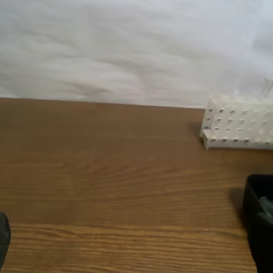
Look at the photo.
The distance from the fingertips to the rack at x=254, y=125 is 435 mm.
